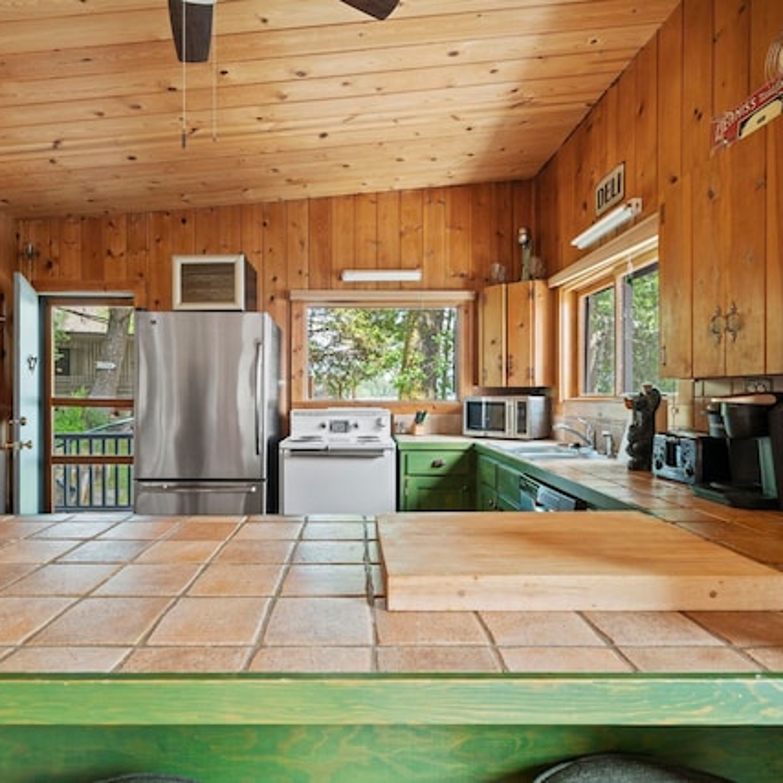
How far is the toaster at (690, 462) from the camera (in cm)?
177.0
